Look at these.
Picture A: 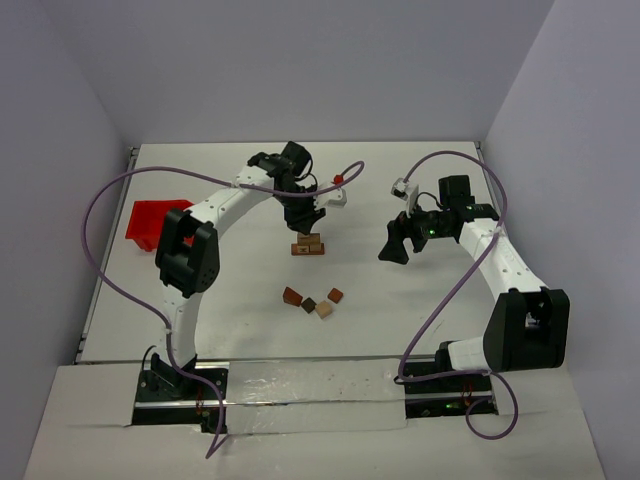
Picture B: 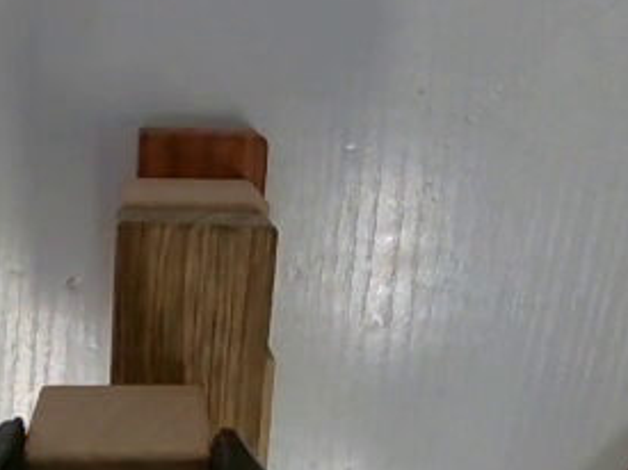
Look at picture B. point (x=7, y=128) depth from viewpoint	20.7 cm
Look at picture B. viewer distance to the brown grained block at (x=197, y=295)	16.5 cm
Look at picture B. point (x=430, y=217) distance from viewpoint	23.3 cm
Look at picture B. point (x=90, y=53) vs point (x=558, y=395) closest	point (x=90, y=53)
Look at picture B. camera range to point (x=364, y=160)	22.7 cm
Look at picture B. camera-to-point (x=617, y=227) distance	24.4 cm
